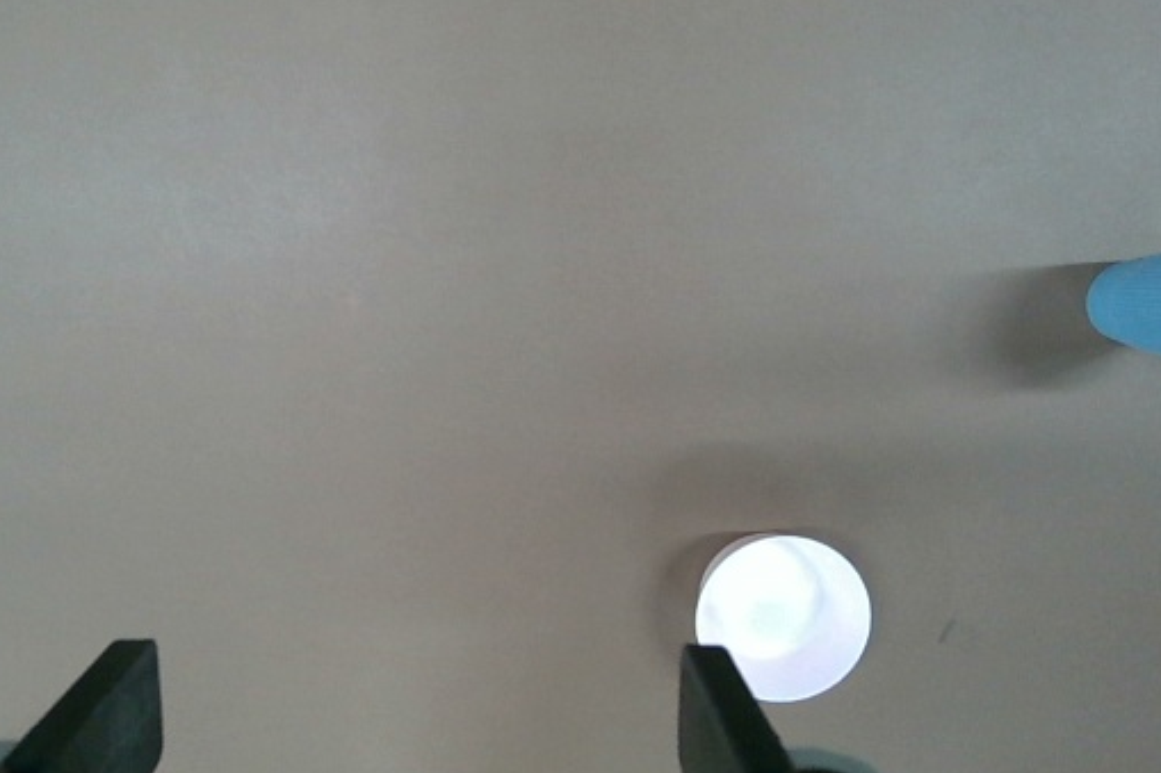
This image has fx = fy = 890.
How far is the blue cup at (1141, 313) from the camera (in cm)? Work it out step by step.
Real span ~ 5.8 cm
Edges: (1141, 258), (1141, 347)
Span in the image = 347 - 258 = 89 px
Depth = focal length * real span / span in the image = 890 * 5.8 / 89 = 58.0 cm
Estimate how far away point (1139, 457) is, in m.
0.617
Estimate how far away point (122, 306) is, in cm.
63.8
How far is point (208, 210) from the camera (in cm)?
62.7
